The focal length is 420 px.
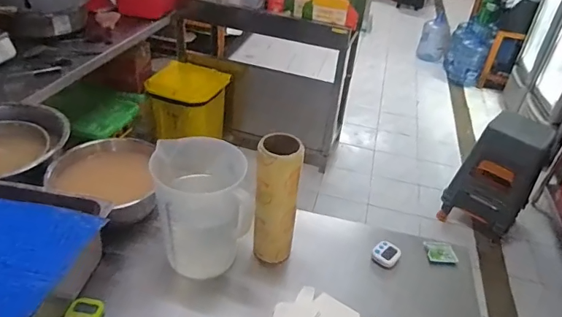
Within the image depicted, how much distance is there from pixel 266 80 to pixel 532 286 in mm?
1792

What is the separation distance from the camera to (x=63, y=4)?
1779 millimetres

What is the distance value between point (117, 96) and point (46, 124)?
82.4 centimetres

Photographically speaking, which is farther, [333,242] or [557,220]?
[557,220]

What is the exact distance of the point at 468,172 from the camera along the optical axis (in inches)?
85.48

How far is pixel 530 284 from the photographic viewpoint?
205.9 centimetres

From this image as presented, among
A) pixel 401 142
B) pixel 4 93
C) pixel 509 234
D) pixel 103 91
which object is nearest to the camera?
pixel 4 93

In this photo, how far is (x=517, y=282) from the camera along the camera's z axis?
212.0 cm

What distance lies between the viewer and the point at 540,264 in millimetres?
2072

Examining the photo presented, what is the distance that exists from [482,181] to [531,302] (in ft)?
2.005

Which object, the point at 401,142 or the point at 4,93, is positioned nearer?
the point at 4,93

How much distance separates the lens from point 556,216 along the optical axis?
2.139 meters

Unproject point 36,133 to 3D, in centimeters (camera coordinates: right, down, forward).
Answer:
(-70.5, -7.3, 121.7)

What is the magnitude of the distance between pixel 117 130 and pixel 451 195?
1751 mm

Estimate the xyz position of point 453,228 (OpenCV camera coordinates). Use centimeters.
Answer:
(92.5, 37.7, 225.7)

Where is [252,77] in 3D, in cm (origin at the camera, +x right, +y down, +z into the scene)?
(-17.6, -51.0, 264.0)

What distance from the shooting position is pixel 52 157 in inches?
41.18

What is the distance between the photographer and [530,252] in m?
2.143

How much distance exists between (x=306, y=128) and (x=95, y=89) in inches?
44.19

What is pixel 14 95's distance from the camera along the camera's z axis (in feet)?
5.005

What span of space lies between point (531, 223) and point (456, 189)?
0.424 m

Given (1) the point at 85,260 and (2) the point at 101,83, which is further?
(2) the point at 101,83

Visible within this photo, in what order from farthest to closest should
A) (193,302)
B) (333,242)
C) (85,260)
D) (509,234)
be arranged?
1. (509,234)
2. (333,242)
3. (193,302)
4. (85,260)
